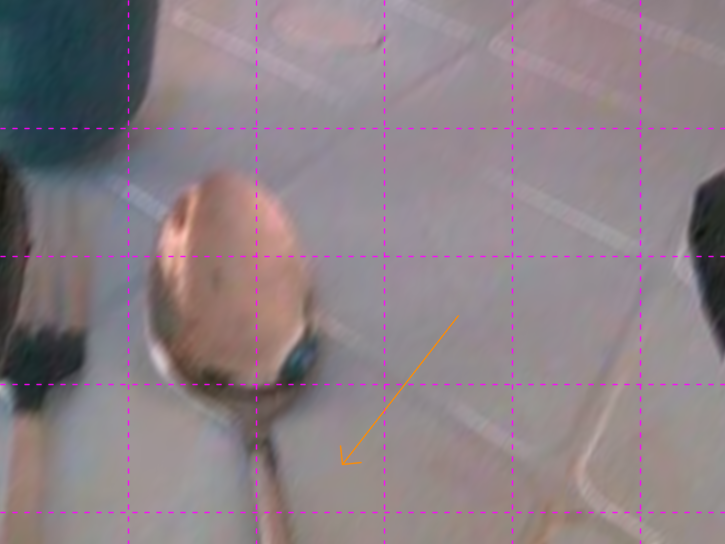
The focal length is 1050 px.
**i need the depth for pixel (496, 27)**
Maybe 45.7 centimeters.

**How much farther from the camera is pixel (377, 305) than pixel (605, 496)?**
Just about 3.8 centimeters.

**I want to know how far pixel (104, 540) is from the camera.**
It's about 18.6 centimeters away.

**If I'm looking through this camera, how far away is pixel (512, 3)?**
The camera is 48.9 centimeters from pixel (512, 3).

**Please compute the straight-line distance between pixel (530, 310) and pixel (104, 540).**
About 13.3 centimeters, straight-line.

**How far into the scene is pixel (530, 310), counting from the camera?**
It's about 27.8 centimeters away.

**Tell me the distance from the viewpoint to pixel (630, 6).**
The depth is 52.1 centimeters.

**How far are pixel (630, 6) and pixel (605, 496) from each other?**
Somewhere around 35.5 centimeters.

